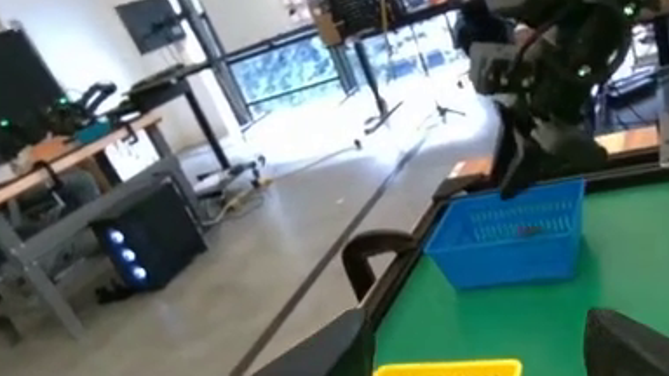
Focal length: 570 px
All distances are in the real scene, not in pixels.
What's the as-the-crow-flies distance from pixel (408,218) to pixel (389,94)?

Roughly 193.7 cm

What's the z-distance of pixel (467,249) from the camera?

Roughly 54.0 cm

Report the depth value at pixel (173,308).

Roughly 294.7 cm

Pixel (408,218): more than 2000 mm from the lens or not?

Yes

